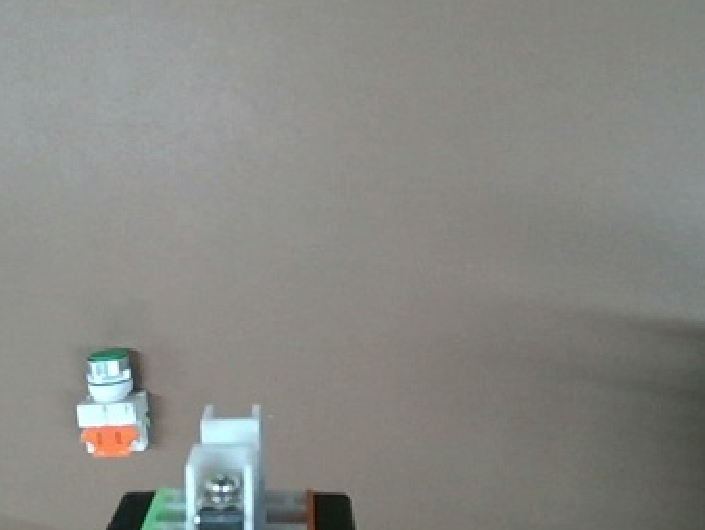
How far does point (x=695, y=503) lie from the point of view of this shot (centimeters)? -> 51
Is point (x=255, y=453) nearer the camera than point (x=403, y=305), or is it the reverse? -> point (x=255, y=453)
Please report the distance between the lens and point (x=190, y=261). Measure in centimeters. -> 50
I want to know how far point (x=484, y=330) is from the camera. Measure in centimeters. -> 50
i need the depth for point (x=103, y=59)
Measure in centimeters. -> 49
how far away is point (x=147, y=305) from the camera in this shot
Measure in centimeters. -> 51
So how far is point (x=403, y=305) from point (x=190, y=261) (centimeters)? -> 13
